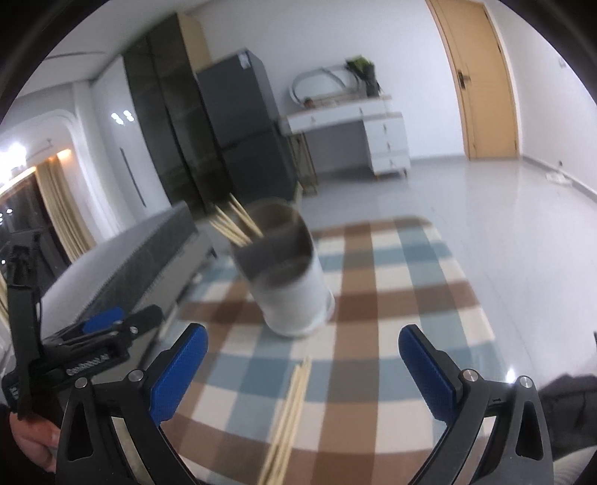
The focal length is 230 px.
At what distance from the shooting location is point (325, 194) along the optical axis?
1889 millimetres

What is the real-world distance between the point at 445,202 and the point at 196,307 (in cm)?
149.2

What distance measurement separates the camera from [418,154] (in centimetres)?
202.1

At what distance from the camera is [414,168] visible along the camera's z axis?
1980mm

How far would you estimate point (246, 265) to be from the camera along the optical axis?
318 millimetres

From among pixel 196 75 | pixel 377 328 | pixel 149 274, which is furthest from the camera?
pixel 196 75

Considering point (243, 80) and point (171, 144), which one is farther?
point (171, 144)

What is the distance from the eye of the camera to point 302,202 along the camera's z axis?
1.872 meters

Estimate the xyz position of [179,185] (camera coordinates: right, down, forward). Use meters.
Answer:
(-1.253, -0.731, 1.982)

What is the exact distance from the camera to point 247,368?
0.309 m

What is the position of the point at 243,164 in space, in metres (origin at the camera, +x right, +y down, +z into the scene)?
(-0.500, -0.779, 1.738)

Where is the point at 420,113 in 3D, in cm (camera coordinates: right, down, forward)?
(116.0, -145.7, 175.3)

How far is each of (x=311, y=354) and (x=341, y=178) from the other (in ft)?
6.835

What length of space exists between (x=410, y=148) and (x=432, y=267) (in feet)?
7.118

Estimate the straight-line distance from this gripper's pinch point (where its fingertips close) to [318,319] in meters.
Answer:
0.211

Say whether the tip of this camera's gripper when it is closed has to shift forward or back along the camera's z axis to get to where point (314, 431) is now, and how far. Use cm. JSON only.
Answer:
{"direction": "forward", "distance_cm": 7.9}

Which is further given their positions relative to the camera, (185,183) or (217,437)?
(185,183)

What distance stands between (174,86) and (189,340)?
2.353 meters

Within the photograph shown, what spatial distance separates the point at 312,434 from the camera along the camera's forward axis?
206 mm

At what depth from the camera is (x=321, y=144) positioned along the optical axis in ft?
6.888

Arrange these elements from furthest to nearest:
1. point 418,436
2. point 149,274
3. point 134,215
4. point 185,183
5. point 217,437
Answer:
1. point 134,215
2. point 185,183
3. point 149,274
4. point 217,437
5. point 418,436

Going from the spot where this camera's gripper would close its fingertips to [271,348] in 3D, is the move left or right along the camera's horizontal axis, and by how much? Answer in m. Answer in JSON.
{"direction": "left", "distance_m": 0.052}

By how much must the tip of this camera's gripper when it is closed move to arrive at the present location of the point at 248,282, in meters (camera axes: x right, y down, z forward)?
(-0.073, -0.006, 0.157)

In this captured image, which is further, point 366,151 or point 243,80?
point 366,151

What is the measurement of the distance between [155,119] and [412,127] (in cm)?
254.8

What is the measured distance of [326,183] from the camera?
215.1cm

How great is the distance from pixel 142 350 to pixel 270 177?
1563 mm
